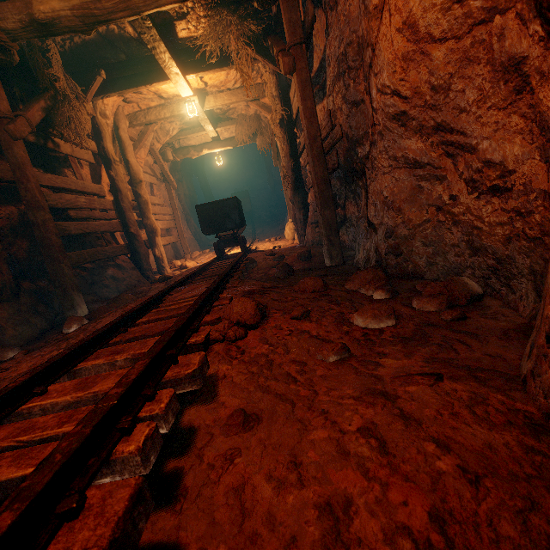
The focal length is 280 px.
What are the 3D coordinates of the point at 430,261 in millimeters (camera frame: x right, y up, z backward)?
(1460, 125, -2588)

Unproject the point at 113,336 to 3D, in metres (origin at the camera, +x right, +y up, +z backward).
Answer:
(-1.27, -0.48, -2.16)

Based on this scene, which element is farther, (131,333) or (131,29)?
(131,29)

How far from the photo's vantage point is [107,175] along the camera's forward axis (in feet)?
20.7

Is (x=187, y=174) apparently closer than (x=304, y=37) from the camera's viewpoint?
No

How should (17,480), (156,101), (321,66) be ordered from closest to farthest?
(17,480) < (321,66) < (156,101)

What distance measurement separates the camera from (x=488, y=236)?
1912 millimetres

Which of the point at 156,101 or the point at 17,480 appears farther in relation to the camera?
the point at 156,101

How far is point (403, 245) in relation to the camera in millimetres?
2734

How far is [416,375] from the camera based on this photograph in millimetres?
1233

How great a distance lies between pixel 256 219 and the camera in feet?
51.4

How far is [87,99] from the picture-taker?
509 centimetres

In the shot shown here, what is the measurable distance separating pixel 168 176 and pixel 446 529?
1074 cm

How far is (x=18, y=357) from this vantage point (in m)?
2.84

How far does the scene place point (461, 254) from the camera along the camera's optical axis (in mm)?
2254

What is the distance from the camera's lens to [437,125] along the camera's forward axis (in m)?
2.15

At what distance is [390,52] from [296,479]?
2851mm

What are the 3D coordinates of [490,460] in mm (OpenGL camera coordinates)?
(600, -516, -767)

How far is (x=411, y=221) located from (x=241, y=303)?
183 centimetres

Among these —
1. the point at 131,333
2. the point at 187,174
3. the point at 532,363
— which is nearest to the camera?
the point at 532,363

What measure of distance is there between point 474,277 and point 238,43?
5.52 meters

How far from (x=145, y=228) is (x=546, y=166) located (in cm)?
801

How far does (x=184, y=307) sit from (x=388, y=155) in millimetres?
2595
